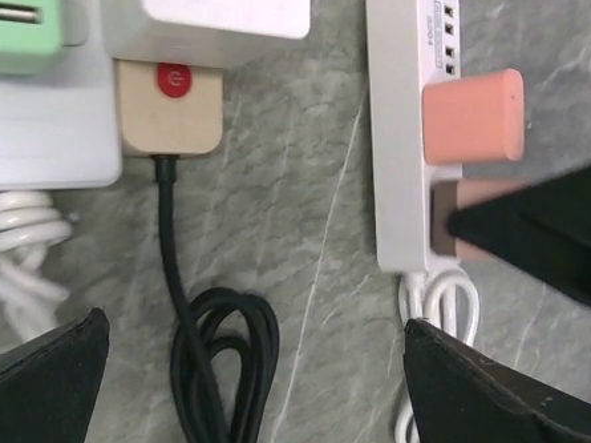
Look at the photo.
Left or right: where is the green plug at (11, 11) relative to the jaws? left
How far is the red button at (174, 79) laterally from where the fingertips are? Answer in mm. Digits only. Use signs: + is left. 38
What distance along the pointing axis separates the jaws from the green plug at (11, 11)? Answer in mm. Digits only. 67
